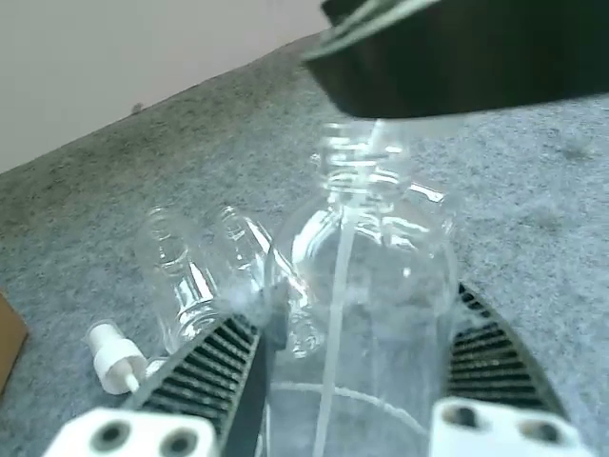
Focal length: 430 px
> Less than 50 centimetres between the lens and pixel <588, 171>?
yes
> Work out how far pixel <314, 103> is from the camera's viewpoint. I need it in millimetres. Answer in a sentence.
The distance between the lens and pixel <314, 103> is 433 millimetres.
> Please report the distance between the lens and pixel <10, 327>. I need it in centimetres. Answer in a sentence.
Pixel <10, 327> is at a depth of 24.1 centimetres.
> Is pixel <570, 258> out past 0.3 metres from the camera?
no
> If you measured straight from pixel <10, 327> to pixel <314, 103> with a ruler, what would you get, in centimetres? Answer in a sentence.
Pixel <10, 327> and pixel <314, 103> are 31.7 centimetres apart.
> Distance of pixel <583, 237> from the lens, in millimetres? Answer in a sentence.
The range from the camera to pixel <583, 237> is 263 millimetres.
